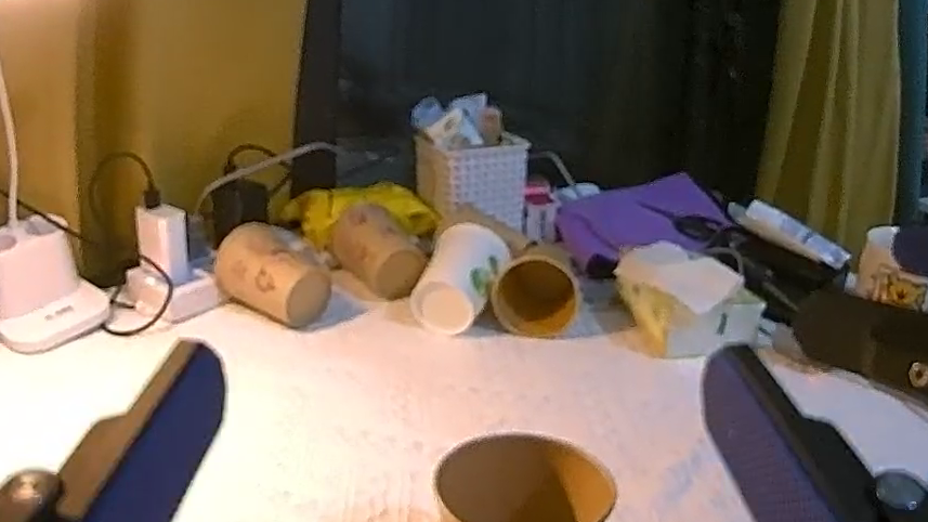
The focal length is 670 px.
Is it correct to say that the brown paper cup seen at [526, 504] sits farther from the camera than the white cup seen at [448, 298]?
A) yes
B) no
B
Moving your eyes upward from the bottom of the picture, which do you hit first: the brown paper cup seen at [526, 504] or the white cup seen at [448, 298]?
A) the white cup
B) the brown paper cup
B
